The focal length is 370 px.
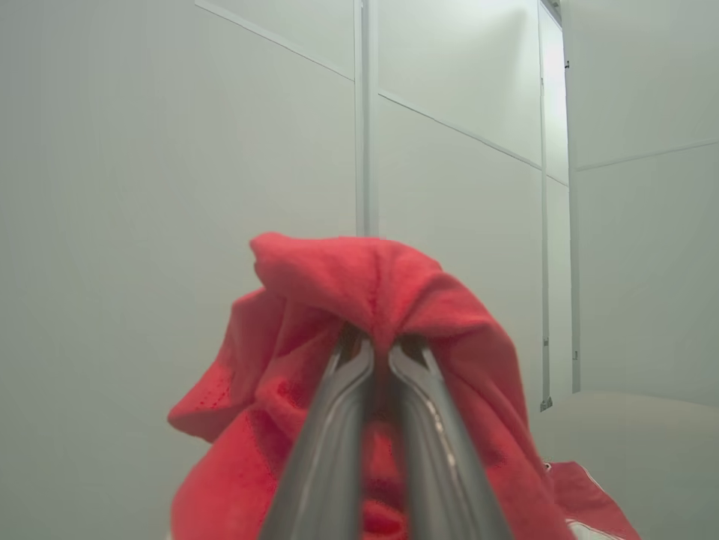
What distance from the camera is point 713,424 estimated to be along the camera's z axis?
80.9 cm

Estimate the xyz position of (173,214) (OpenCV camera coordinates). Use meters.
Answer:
(-0.290, -0.086, 0.598)

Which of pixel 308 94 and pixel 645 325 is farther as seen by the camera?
pixel 645 325

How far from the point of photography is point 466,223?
1073 mm

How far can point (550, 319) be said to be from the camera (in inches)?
54.27

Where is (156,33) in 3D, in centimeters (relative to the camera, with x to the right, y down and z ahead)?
(-29.8, -34.8, 55.9)

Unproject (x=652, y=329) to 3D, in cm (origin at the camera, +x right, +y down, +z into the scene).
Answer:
(85.7, 17.3, 97.8)

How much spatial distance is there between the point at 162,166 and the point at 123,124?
73 mm

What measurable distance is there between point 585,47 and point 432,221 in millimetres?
878

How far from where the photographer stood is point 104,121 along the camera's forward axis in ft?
1.75

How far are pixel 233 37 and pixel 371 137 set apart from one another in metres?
0.32

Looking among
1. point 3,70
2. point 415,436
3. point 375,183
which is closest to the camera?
point 415,436

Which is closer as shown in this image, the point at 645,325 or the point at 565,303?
the point at 645,325

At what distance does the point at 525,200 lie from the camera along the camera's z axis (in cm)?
129.1

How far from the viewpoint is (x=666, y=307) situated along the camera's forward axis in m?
0.98

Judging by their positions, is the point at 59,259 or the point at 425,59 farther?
the point at 425,59

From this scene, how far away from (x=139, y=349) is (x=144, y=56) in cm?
43.8

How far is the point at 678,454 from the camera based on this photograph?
26.01 inches

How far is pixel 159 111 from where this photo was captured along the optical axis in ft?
1.88

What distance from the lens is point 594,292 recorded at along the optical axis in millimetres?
1088

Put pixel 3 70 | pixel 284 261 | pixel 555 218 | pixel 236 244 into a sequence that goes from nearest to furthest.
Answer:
pixel 284 261
pixel 3 70
pixel 236 244
pixel 555 218

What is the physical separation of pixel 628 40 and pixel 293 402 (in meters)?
1.61

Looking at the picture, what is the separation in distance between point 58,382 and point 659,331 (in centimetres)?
136.8
